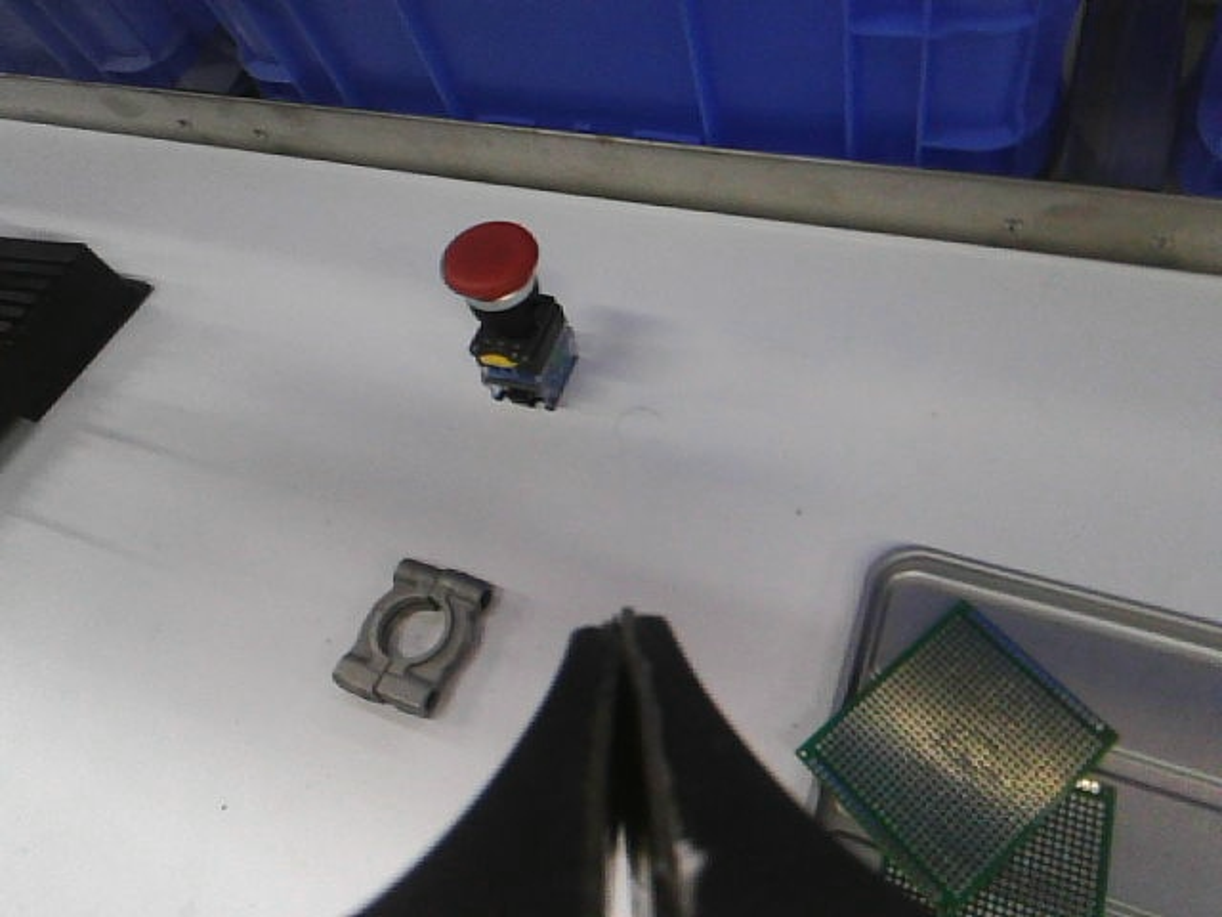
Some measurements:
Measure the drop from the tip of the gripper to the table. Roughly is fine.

20 cm.

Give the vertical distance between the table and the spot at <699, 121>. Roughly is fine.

4 cm.

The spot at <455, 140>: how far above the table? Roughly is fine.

3 cm.

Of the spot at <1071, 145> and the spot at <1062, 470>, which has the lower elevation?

The spot at <1062, 470>.

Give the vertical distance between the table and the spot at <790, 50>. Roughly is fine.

9 cm.

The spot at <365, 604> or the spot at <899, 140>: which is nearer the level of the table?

The spot at <365, 604>.

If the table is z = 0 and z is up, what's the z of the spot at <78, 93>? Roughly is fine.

3 cm.

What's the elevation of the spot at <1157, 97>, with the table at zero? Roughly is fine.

4 cm.

